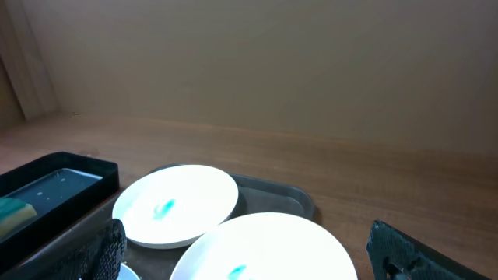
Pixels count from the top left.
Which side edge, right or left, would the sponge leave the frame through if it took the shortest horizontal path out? left
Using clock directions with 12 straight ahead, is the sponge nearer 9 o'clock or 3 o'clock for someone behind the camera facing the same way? 9 o'clock
